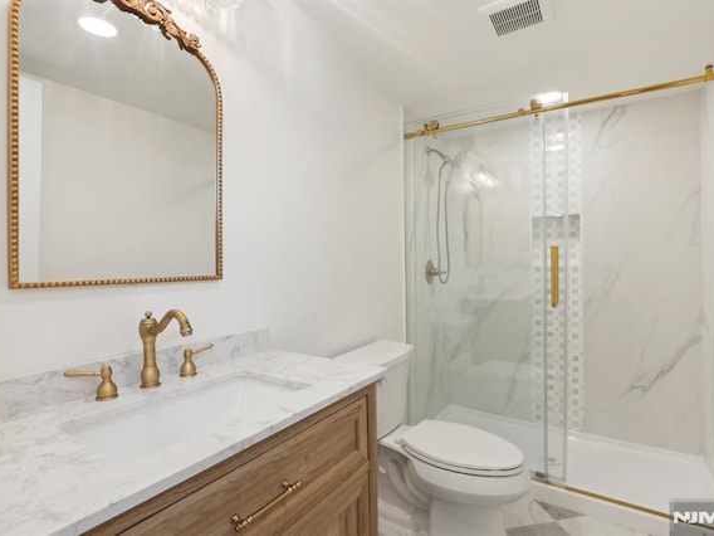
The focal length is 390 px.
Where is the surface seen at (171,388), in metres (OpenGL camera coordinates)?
(-0.47, -0.31, -0.98)

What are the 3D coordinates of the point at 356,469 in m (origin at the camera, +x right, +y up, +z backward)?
(0.00, -0.54, -1.04)

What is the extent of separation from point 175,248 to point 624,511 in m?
2.23

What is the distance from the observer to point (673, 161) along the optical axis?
237 centimetres

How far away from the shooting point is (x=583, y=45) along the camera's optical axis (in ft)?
6.04

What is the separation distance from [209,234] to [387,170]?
4.40 ft

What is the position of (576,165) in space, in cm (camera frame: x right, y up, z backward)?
(144, 67, -259)

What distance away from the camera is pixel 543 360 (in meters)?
2.14

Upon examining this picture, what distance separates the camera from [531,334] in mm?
2161

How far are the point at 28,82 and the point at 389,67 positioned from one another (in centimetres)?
161

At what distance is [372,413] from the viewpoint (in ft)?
3.68

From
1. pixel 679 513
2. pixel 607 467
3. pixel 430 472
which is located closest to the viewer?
pixel 430 472

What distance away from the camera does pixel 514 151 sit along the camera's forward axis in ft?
7.01

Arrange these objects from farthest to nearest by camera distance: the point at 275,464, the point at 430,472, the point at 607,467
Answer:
the point at 607,467, the point at 430,472, the point at 275,464

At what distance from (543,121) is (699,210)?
113 centimetres

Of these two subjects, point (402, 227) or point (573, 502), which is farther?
point (402, 227)

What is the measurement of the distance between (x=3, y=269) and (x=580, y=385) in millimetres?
2945

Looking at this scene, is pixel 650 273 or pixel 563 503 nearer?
pixel 563 503

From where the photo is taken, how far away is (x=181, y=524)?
24.0 inches

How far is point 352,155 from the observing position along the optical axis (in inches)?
78.4

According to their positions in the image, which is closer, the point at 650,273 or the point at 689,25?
the point at 689,25

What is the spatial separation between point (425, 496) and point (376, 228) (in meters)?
1.32

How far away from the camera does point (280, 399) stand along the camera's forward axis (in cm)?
93
